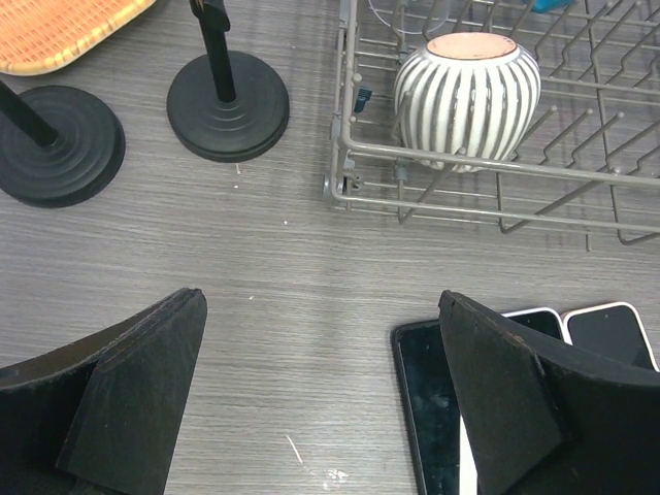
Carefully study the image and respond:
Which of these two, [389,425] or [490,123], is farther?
[389,425]

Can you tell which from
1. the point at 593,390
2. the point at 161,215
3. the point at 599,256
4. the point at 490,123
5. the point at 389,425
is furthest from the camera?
the point at 599,256

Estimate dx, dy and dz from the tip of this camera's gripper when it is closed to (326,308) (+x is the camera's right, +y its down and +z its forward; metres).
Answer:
(-0.001, 0.032, 0.197)

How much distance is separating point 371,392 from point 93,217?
0.917 feet

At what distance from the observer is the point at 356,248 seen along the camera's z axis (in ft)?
1.190

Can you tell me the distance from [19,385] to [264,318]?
0.281 metres

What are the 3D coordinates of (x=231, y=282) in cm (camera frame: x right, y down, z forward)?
(-8.5, 2.7, 34.4)

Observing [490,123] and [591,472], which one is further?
[490,123]

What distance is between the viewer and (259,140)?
14.26 inches

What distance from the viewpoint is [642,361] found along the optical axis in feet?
1.153

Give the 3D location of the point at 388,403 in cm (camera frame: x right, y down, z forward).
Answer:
(4.7, 12.7, 33.3)

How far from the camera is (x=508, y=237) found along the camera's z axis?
38.0 centimetres

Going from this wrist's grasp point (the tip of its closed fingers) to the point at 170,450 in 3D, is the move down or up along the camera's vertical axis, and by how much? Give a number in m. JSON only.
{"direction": "down", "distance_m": 0.040}

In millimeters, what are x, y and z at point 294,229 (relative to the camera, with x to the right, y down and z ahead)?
(-32, -18, 361)

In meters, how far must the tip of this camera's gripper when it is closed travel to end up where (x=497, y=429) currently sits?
0.072

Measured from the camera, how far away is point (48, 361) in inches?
3.19

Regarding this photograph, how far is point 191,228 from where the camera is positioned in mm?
352

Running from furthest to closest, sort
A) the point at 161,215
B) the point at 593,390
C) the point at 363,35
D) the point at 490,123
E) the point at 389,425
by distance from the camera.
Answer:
the point at 363,35 > the point at 161,215 > the point at 389,425 > the point at 490,123 > the point at 593,390

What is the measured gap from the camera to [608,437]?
6.1 cm

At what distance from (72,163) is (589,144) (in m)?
0.492

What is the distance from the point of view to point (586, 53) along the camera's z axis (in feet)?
1.445

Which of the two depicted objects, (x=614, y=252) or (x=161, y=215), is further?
(x=614, y=252)

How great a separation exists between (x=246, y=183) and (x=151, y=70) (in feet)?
0.486

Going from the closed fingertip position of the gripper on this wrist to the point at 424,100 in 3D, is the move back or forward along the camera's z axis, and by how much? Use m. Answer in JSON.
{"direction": "forward", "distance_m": 0.119}

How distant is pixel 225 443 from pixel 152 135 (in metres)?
0.274

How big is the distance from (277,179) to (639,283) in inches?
14.04

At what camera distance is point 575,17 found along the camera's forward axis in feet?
1.422
